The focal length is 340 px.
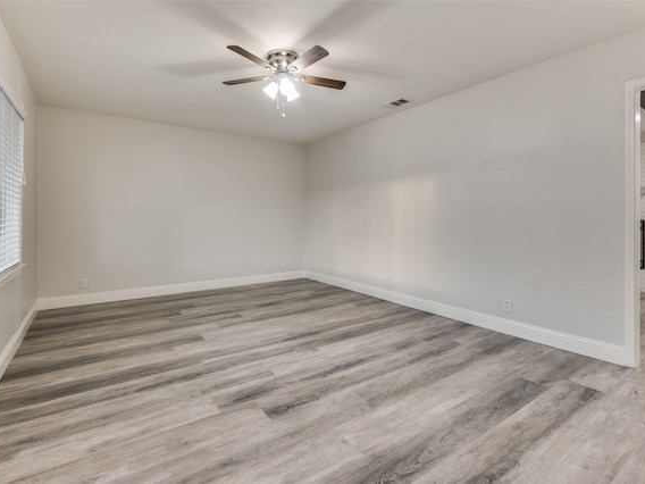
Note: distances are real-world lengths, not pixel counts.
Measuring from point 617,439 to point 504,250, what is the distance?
1.93 metres

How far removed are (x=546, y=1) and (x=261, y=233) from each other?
4966 millimetres

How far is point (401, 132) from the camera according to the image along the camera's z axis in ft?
15.0

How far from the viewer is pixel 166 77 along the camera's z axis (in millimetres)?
3485

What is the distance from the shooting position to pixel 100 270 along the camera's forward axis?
4830 mm

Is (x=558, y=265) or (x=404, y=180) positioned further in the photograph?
(x=404, y=180)

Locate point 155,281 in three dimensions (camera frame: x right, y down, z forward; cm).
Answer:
(-252, 59, 522)

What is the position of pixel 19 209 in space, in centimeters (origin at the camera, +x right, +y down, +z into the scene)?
(-285, -31, 331)

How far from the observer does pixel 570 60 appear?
2.88 meters

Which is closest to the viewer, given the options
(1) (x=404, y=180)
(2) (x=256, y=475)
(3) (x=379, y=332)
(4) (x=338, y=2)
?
(2) (x=256, y=475)

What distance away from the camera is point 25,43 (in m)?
2.88

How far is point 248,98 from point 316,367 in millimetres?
3098

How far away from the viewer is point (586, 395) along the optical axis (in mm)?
2217

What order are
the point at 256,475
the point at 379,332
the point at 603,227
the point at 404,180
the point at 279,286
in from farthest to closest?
the point at 279,286, the point at 404,180, the point at 379,332, the point at 603,227, the point at 256,475

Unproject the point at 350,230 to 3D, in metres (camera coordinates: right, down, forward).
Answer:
(0.47, -0.20, 5.58)

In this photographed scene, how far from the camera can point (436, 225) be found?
13.5 feet

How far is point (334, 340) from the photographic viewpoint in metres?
3.32

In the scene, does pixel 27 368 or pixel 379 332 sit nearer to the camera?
pixel 27 368

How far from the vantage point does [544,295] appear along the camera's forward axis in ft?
10.2

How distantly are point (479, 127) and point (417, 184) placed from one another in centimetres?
101

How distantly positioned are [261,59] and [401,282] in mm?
3163

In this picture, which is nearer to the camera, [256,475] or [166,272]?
[256,475]

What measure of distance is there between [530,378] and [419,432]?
116 centimetres
